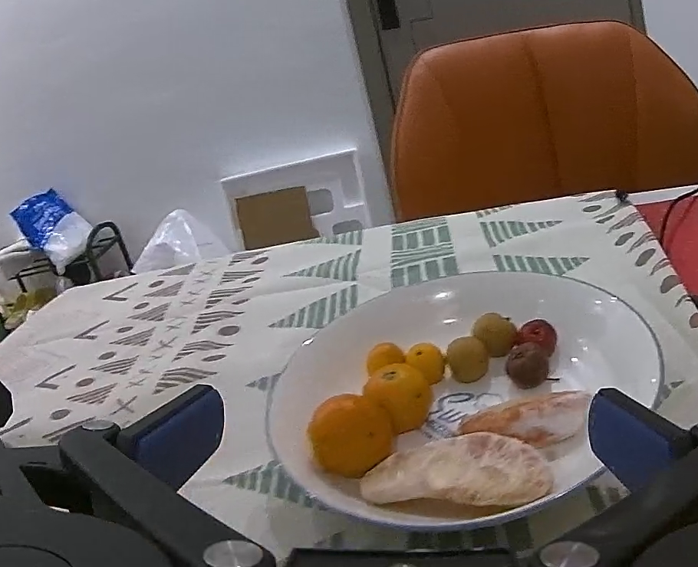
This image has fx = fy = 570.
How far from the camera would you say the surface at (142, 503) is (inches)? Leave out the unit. 2.7
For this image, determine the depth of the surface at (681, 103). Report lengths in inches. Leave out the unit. 26.7
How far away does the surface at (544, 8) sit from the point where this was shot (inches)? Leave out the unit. 58.8
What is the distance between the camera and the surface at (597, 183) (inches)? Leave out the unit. 30.7
